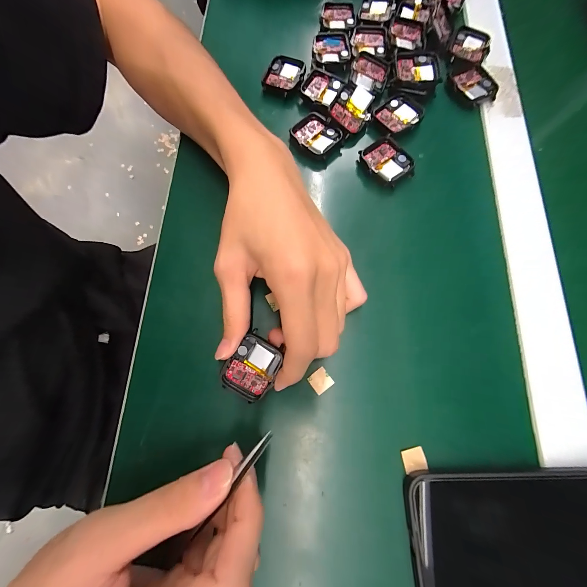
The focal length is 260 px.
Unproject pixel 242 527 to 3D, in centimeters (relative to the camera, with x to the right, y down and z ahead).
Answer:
(-2.4, 11.0, 12.1)

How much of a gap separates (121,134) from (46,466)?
1.43m

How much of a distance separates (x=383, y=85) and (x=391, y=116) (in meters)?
0.04

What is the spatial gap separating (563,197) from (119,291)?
3.275 feet

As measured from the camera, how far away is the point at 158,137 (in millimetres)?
1172

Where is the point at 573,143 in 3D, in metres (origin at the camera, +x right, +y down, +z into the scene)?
(0.663, -0.355, 0.606)

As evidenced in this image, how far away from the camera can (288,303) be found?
0.14 meters

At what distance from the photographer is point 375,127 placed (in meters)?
0.24

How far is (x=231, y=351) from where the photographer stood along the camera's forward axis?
0.592 ft

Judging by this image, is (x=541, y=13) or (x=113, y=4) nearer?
(x=113, y=4)

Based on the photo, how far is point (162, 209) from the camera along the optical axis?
1087 millimetres

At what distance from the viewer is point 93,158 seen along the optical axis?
3.734 feet

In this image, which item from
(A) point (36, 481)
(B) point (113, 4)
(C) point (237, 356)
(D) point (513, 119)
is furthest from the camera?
(A) point (36, 481)

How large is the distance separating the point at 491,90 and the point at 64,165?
1.53 meters

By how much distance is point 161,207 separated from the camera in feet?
3.56

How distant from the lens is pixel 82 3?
0.21 m

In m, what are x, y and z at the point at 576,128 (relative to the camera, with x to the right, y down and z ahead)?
(0.657, -0.383, 0.595)

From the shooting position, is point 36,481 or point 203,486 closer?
point 203,486

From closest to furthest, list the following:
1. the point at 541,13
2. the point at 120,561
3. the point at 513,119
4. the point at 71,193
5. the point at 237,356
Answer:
the point at 120,561, the point at 237,356, the point at 513,119, the point at 541,13, the point at 71,193

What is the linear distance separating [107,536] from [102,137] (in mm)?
1563

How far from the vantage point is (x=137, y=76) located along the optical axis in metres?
0.24

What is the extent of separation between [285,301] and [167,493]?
4.57 inches

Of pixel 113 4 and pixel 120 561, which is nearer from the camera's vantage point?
pixel 120 561
